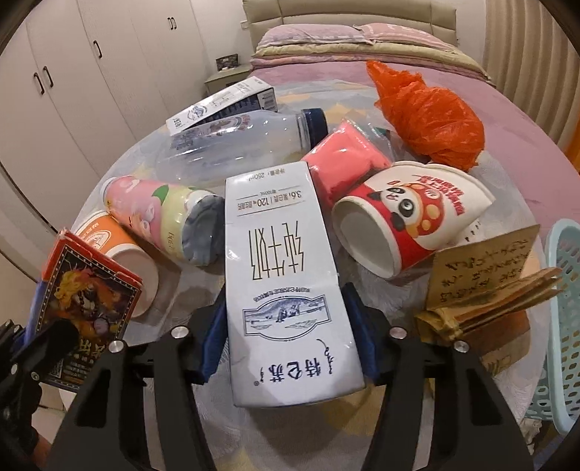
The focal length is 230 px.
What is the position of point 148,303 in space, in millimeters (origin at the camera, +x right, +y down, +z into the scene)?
(-104, 50, 141)

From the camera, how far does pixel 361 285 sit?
12.8 centimetres

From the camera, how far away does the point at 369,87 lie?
0.27 metres

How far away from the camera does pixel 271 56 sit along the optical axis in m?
1.09

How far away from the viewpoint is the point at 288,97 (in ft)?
0.92

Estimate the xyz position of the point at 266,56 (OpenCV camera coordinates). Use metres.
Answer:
(-0.145, -1.108, 1.087)

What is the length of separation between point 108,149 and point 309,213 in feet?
3.96

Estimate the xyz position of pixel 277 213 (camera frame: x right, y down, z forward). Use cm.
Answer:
(-0.6, -1.2, 11.9)

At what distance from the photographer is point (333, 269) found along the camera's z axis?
100 millimetres

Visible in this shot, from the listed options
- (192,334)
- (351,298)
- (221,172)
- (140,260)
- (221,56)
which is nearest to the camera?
(192,334)

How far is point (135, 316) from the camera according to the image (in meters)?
0.13

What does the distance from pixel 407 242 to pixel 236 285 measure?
79 millimetres

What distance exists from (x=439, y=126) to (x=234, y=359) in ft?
0.64

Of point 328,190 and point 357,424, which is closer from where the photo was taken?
point 357,424

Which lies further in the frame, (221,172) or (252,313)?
(221,172)

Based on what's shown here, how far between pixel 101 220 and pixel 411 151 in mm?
279

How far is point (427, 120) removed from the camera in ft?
0.44

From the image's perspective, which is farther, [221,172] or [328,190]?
[221,172]

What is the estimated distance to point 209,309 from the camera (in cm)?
9.1

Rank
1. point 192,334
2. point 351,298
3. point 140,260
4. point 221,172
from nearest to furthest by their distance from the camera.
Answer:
point 192,334
point 351,298
point 140,260
point 221,172

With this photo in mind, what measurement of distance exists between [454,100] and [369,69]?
0.260 ft

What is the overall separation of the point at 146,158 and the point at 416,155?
1.071ft

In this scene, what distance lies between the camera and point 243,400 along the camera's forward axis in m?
0.07
